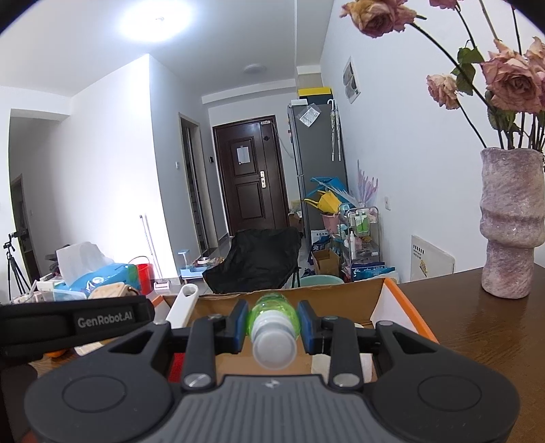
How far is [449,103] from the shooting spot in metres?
0.29

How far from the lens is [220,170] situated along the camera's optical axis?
4.45 meters

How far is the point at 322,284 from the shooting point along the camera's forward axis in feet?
6.07

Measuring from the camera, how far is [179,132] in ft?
9.74

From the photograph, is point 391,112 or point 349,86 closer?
point 391,112

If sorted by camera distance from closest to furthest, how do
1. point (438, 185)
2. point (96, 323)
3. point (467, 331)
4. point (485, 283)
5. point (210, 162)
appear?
point (96, 323) → point (467, 331) → point (485, 283) → point (438, 185) → point (210, 162)

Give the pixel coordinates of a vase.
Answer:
(511,222)

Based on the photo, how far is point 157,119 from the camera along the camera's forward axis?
92.81 inches

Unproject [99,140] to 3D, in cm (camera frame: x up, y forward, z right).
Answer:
(123.4, 227.2, -203.9)

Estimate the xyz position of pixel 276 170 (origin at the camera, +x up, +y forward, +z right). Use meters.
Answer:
(1.336, 4.387, 0.048)

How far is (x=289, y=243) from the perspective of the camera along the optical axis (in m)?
1.53

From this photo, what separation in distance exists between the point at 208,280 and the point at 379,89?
5.117 ft

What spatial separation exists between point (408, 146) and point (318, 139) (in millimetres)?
1672

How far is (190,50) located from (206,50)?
0.21 meters

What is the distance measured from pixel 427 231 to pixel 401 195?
13.84 inches

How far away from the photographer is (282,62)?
9.691 feet

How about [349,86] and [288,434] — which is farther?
[349,86]

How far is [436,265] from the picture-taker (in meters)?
0.99
